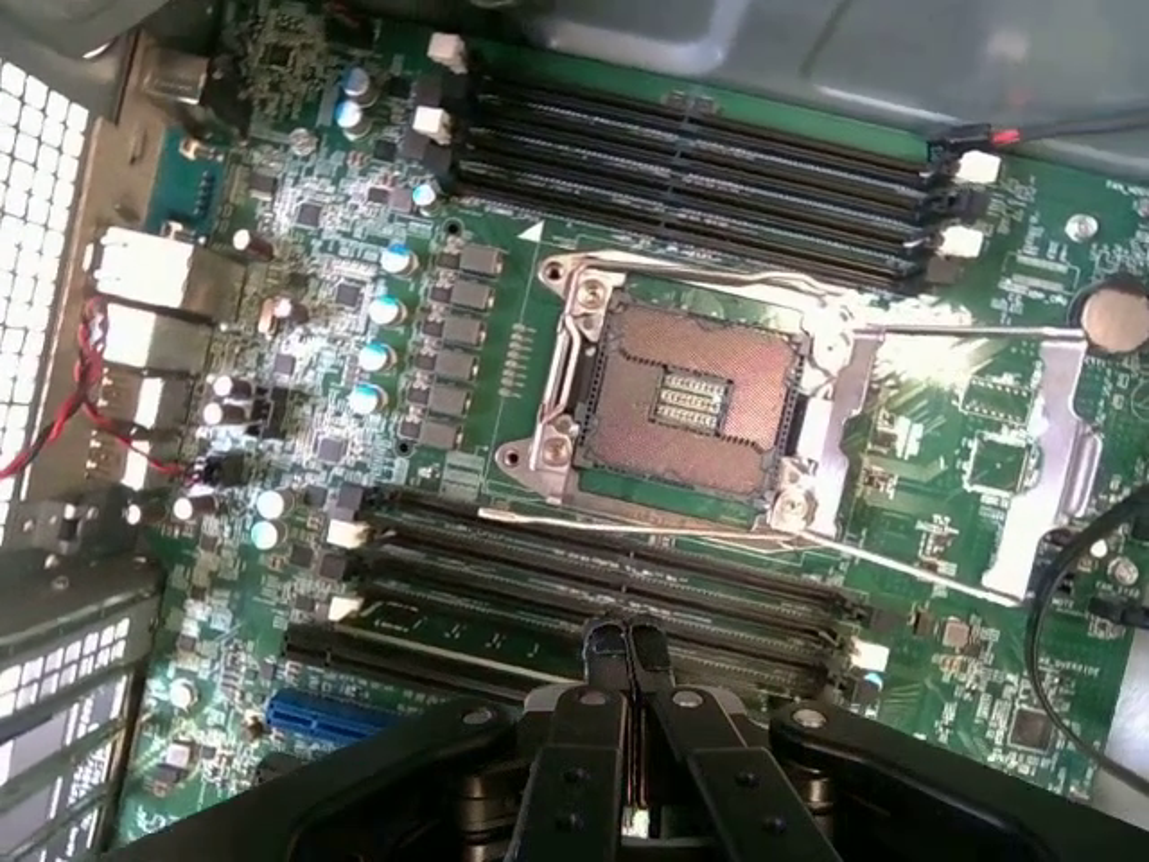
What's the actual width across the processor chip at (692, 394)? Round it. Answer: ~0.06 metres
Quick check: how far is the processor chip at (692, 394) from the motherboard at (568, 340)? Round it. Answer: ~0.04 metres
